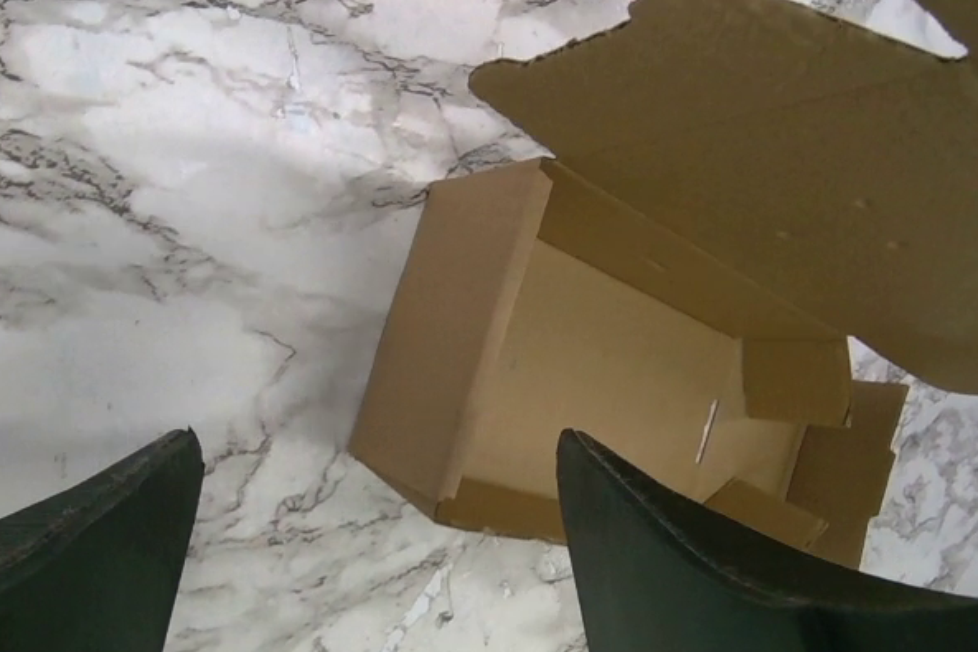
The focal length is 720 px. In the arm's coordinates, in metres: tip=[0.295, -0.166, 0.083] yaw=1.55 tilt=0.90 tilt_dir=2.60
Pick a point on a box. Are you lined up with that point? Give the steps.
Box: at (813, 185)
Going straight down, the gripper lands at: (255, 394)
Offset right in the image ≈ 0.090 m
Offset up in the image ≈ 0.055 m
Image right, in the arm's axes = (cos(yaw), sin(yaw)) = (cos(1.55), sin(1.55)) = (0.021, 1.000)
Image up, in the arm's axes = (-sin(yaw), cos(yaw)) = (-1.000, 0.021)
Move = offset right × image right + offset up × image up = 0.090 × (0.021, 1.000) + 0.055 × (-1.000, 0.021) = (-0.053, 0.091) m
New position = tip + move = (0.295, -0.166) + (-0.053, 0.091) = (0.242, -0.075) m
Length of the move = √((-0.053)² + 0.091²) = 0.105 m
Lined up (within 0.02 m)? 0.105 ≥ 0.02, so no
